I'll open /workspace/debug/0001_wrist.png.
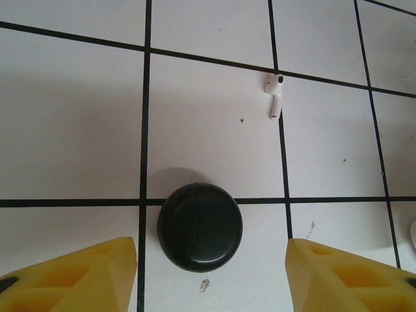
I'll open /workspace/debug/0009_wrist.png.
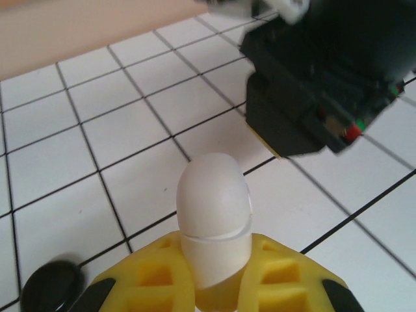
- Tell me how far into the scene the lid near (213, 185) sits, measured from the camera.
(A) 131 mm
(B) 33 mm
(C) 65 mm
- C
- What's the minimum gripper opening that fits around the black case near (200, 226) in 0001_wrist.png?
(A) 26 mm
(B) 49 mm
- B
